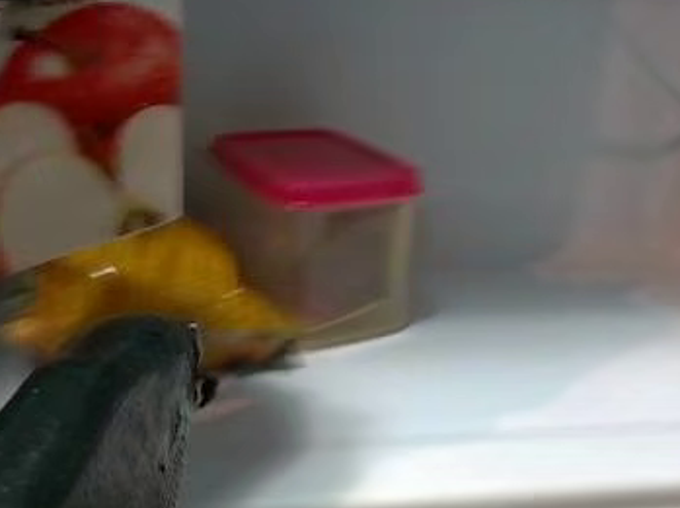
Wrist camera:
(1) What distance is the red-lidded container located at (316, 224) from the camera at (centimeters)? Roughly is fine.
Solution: 29
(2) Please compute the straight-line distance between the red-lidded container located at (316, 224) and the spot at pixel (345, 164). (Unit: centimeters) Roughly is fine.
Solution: 4
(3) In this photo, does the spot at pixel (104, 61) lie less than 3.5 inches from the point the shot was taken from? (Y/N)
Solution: N
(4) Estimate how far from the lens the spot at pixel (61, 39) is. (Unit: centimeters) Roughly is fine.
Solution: 15
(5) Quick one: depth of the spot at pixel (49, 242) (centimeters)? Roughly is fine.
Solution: 17
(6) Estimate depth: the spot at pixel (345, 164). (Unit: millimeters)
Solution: 320
